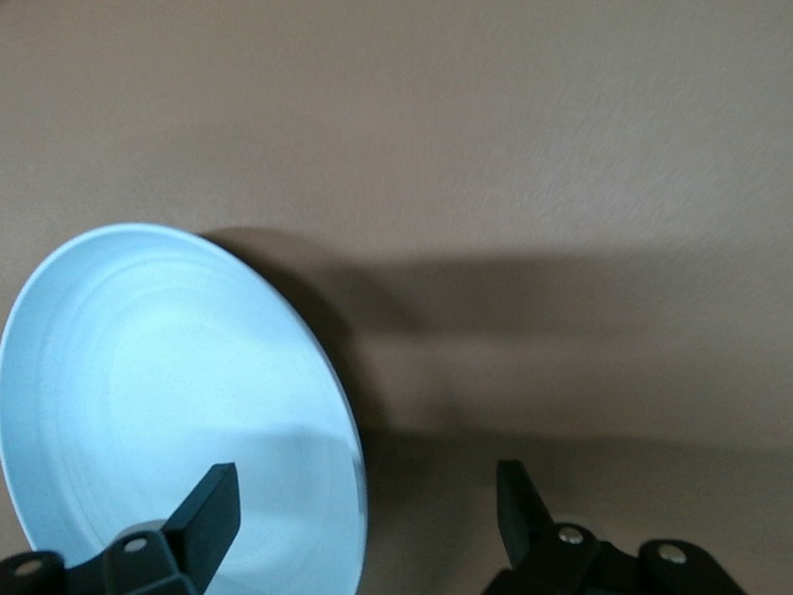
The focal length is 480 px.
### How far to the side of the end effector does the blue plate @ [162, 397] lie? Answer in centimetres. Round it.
left 10 cm

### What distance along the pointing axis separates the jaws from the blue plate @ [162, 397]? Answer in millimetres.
64 mm

